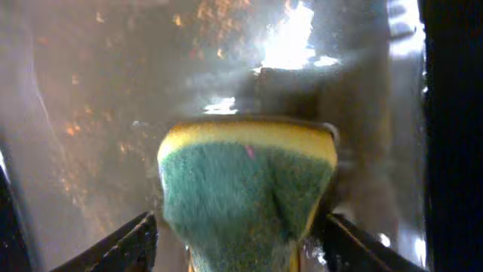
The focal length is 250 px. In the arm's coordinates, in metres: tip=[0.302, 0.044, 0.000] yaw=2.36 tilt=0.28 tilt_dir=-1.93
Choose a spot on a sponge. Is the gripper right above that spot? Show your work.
Sponge: at (247, 169)
Spot straight below the gripper: (238, 225)
Gap right in the image ≈ 0.004 m
Gap up in the image ≈ 0.028 m
Image right, in the arm's axes = (cos(yaw), sin(yaw)) = (cos(2.36), sin(2.36)) = (-0.710, 0.704)
Image up, in the arm's axes = (-sin(yaw), cos(yaw)) = (-0.704, -0.710)
Move = gap right × image right + gap up × image up = 0.004 × (-0.710, 0.704) + 0.028 × (-0.704, -0.710) = (-0.023, -0.017) m
New position = tip + move = (0.302, 0.044) + (-0.023, -0.017) = (0.279, 0.027) m
Length of the move = √((-0.023)² + (-0.017)²) = 0.029 m
Lined up (within 0.02 m)? 0.029 ≥ 0.02, so no
